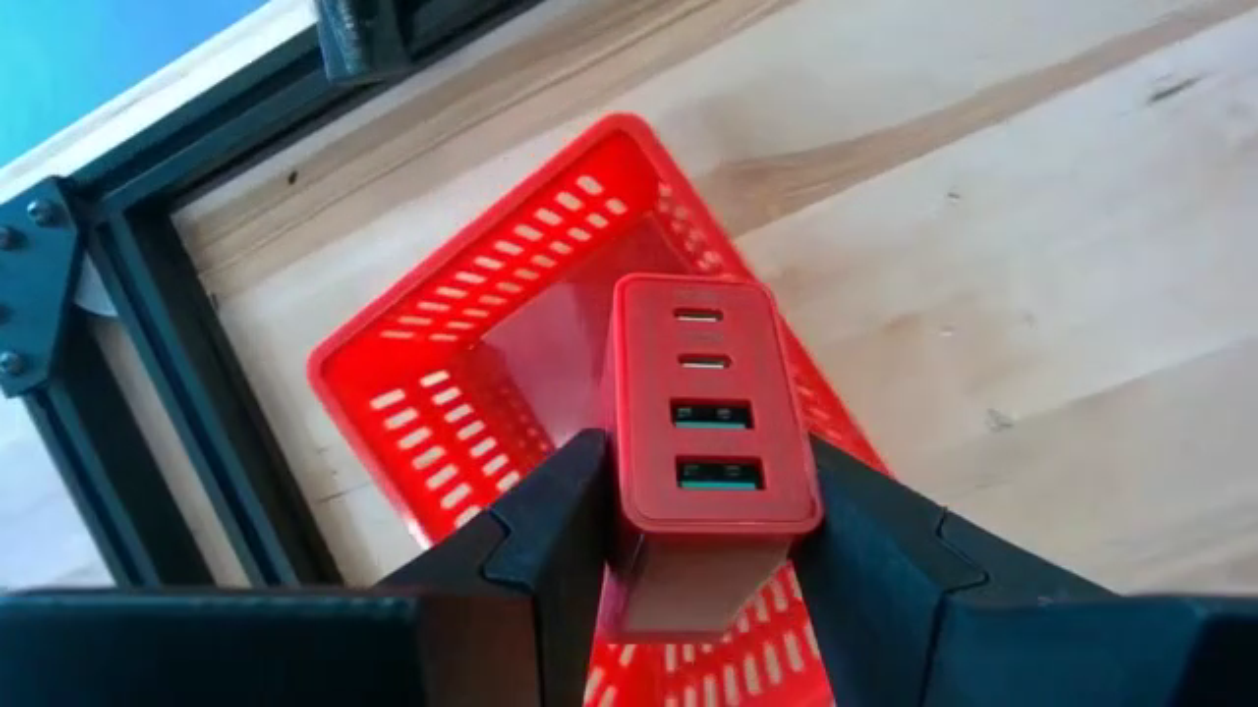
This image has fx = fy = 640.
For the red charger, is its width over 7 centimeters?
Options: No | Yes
No
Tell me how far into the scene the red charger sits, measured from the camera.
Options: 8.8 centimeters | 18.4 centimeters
8.8 centimeters
